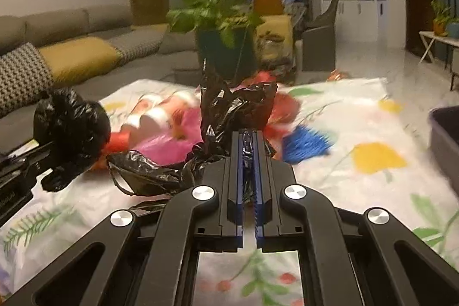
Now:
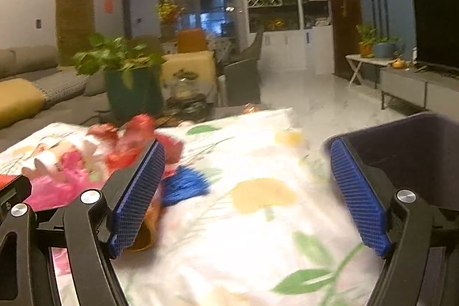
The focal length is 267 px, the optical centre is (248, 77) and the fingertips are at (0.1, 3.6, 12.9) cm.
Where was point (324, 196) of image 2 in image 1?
[428, 164]
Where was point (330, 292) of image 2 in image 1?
[441, 249]
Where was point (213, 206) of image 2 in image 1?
[337, 166]
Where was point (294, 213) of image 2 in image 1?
[409, 176]
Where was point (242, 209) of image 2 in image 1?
[363, 170]
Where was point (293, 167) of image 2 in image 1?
[400, 134]
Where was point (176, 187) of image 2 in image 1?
[296, 146]
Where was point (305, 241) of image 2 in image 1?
[421, 203]
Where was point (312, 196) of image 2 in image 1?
[420, 163]
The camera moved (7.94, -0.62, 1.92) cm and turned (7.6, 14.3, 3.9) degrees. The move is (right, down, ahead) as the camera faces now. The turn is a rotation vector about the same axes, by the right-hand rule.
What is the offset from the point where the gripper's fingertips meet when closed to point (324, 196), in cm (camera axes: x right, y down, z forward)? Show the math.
Match in image 1: (428, 164)
Lens distortion: too large to triangulate
Depth ≈ 29.5 cm
Right of the camera ≈ 9.3 cm
Down from the camera ≈ 14.6 cm
From the fingertips = (right, down, depth) - fingertips = (9.3, 14.6, 29.5) - (0.1, 3.6, 12.9) = (9.2, 11.0, 16.6) cm
Is that point where the fingertips would close? no
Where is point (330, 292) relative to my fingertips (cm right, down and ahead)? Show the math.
Match in image 1: (441, 249)
Lens distortion: too large to triangulate
Depth ≈ 15.6 cm
Right of the camera ≈ 6.6 cm
Down from the camera ≈ 17.4 cm
From the fingertips = (right, down, depth) - fingertips = (6.6, 17.4, 15.6) - (0.1, 3.6, 12.9) = (6.5, 13.8, 2.7) cm
Is that point where the fingertips would close? no
